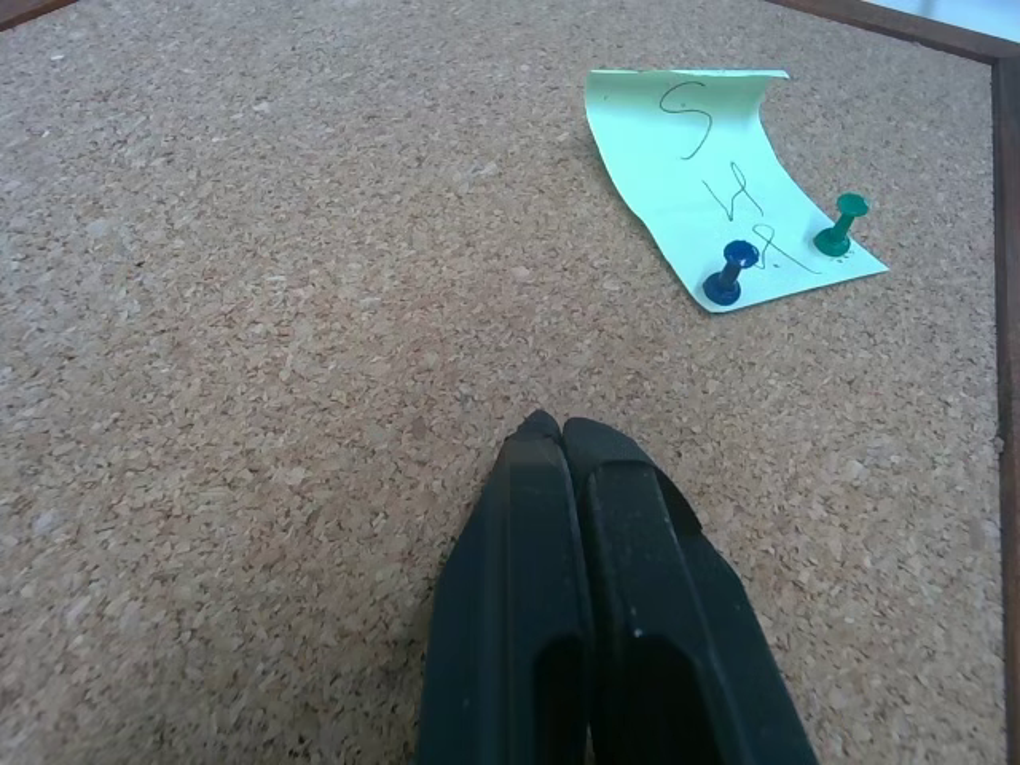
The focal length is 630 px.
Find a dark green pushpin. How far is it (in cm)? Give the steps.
Location: (840, 223)
Endpoints: (827, 253), (857, 193)
Size in the image = sqrt((857 - 827)**2 + (253 - 193)**2) = 67 px
Actual size ~ 1.4 cm
Distance = focal length * actual size / size in the image = 630 * 1.4 / 67 = 13.2 cm
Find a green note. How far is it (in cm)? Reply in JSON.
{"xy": [725, 182], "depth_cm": 15.8}
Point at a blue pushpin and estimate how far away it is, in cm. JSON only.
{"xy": [732, 276], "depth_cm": 12.7}
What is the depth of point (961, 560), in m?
0.10
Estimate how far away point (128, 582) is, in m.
0.09
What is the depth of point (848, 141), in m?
0.18
